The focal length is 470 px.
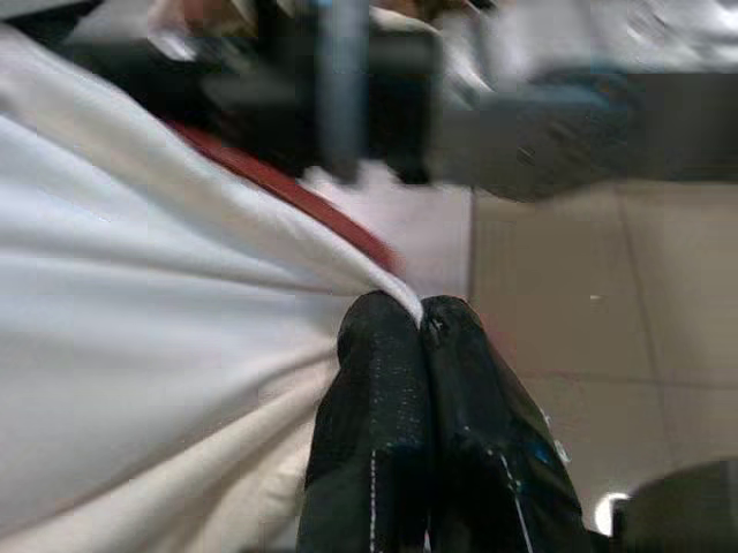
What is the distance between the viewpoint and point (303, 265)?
3.88 inches

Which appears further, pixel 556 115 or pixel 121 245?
pixel 556 115

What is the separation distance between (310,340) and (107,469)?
43 mm

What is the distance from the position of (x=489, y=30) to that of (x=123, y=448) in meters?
0.14

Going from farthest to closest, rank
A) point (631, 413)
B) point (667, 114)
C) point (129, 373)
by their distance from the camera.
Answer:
point (631, 413) → point (667, 114) → point (129, 373)

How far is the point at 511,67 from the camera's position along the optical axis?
0.13 m

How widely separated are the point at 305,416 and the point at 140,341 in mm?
35

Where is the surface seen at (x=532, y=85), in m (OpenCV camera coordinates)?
(0.045, -0.054, 0.129)

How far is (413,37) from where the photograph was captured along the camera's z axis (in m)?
0.14

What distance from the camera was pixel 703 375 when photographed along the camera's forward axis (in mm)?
831

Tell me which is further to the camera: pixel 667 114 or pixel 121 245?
pixel 667 114

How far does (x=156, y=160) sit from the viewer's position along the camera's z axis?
94 mm

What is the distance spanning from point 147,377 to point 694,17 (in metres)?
0.16

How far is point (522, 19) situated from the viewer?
13.9cm

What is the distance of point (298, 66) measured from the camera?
13.1 centimetres

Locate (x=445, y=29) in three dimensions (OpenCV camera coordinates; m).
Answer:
(0.023, -0.077, 0.144)

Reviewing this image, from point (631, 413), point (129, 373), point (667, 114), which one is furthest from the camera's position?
point (631, 413)

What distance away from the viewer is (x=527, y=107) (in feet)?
0.43

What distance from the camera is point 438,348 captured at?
0.07 meters

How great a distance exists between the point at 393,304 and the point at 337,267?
0.055 feet

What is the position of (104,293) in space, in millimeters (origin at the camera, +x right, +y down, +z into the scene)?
(-51, 3, 89)

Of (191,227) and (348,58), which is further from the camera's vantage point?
(348,58)

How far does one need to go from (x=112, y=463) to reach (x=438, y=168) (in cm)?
12.3
